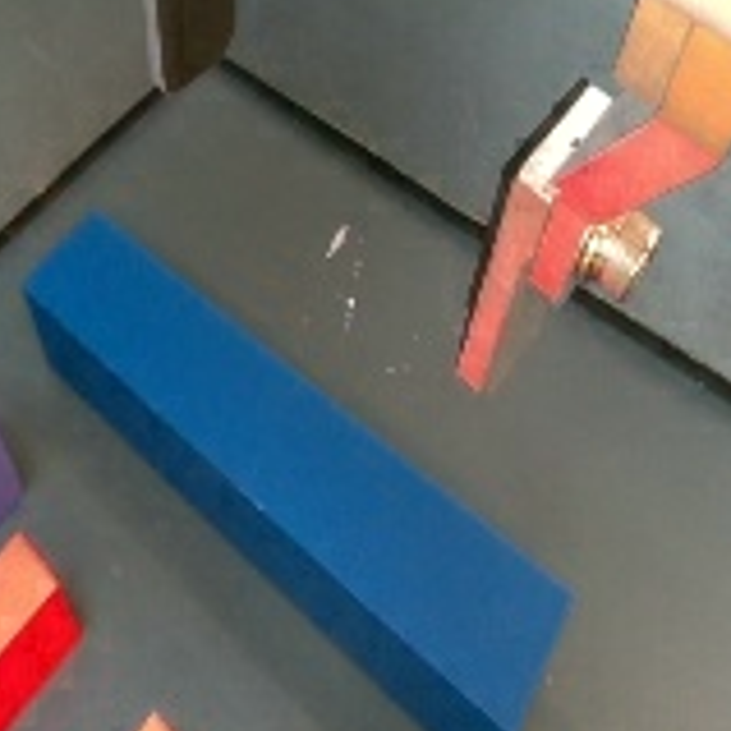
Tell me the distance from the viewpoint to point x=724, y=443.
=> 284 millimeters
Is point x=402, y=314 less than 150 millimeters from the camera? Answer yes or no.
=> no
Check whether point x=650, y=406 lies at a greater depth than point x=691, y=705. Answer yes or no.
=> yes
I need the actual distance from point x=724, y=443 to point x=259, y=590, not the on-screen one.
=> 176 millimeters
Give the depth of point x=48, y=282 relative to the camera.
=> 252 millimeters
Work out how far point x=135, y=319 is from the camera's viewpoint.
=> 246 millimeters
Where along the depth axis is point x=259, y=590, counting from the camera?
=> 243 millimeters
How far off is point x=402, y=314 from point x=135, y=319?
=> 111 millimeters
